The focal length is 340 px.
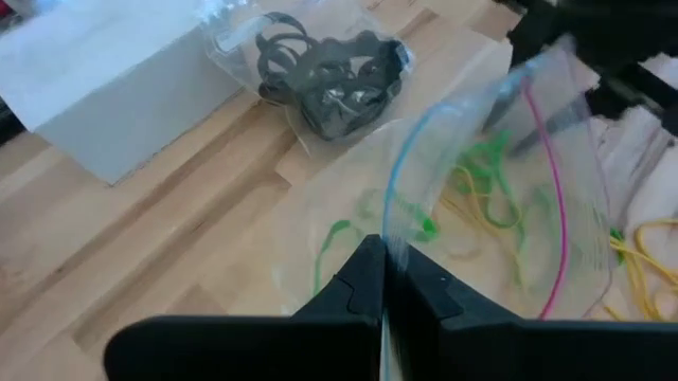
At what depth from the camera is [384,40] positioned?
277 millimetres

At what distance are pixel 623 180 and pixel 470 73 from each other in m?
0.155

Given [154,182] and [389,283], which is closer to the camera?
[389,283]

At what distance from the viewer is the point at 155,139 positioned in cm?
28.4

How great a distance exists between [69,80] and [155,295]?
0.158 m

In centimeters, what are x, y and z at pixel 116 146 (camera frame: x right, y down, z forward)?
(-17.5, -3.6, 26.2)

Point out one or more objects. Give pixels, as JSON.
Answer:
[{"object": "clear zip bag", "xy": [478, 191]}]

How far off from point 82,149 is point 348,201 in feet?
0.644

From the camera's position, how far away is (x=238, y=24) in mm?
267

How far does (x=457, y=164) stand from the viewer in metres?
0.281

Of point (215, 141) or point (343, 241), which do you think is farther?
point (215, 141)

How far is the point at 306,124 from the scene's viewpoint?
0.262 m

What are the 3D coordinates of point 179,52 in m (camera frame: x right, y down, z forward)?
(-0.120, -0.104, 0.251)

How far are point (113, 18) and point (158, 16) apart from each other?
1.33 inches

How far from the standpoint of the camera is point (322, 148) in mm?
292

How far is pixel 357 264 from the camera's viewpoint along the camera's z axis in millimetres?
82

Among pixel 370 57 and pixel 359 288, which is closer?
pixel 359 288

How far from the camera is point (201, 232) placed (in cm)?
26.4
